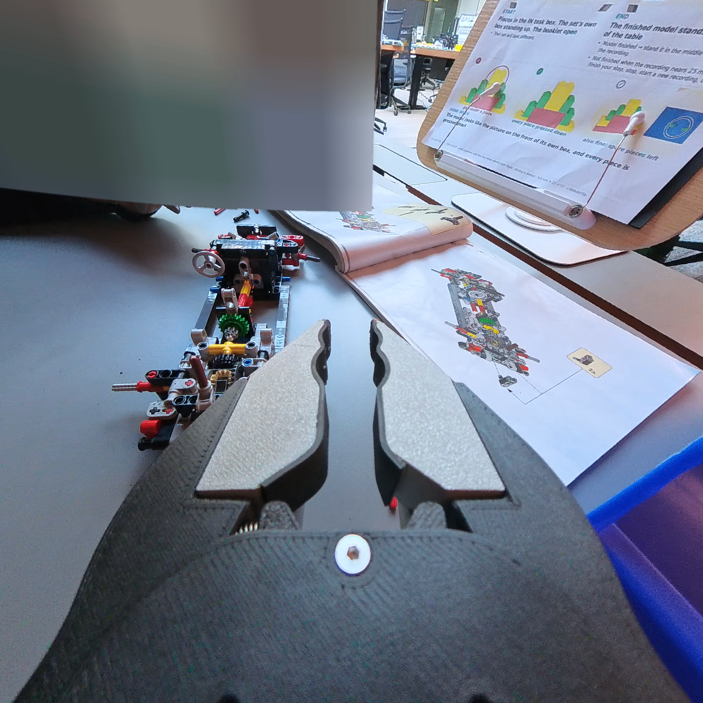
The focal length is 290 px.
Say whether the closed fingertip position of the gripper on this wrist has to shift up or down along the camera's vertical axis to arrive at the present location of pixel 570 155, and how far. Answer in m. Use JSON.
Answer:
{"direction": "up", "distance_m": 0.188}

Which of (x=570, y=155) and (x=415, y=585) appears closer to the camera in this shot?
(x=415, y=585)

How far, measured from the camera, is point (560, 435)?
0.653ft

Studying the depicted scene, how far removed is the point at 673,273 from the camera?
0.370 m

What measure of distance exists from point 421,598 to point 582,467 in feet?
0.647

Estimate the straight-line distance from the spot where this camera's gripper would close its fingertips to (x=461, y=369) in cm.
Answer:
12.3

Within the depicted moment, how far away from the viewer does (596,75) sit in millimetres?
293

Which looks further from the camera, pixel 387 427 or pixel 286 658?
pixel 387 427

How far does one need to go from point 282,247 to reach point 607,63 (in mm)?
363

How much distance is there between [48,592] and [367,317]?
0.249m

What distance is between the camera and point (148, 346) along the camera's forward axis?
0.233 m

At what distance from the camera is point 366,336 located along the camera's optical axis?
0.256 m

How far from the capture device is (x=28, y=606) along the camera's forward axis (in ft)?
0.419

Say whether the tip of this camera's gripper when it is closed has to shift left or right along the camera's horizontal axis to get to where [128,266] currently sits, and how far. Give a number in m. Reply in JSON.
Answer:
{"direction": "left", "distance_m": 0.231}

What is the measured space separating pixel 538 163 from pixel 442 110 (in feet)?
0.556

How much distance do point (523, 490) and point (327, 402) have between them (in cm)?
15.5

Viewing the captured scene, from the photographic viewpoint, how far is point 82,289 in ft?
0.904

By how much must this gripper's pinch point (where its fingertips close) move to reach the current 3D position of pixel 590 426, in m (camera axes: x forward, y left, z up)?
(0.053, -0.167, -0.067)

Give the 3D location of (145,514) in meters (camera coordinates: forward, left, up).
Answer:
(0.059, 0.041, -0.033)

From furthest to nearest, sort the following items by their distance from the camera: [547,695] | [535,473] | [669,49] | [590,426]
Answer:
[669,49]
[590,426]
[535,473]
[547,695]

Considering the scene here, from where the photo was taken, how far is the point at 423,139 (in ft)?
1.383

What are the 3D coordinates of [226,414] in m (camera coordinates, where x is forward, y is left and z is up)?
(0.082, 0.035, -0.017)

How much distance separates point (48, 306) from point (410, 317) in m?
0.319

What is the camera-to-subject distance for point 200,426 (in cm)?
7.8

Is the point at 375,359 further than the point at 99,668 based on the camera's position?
Yes

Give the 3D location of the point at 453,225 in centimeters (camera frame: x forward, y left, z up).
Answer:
(35.8, -12.3, 15.3)

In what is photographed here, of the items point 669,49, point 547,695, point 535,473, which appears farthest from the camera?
point 669,49
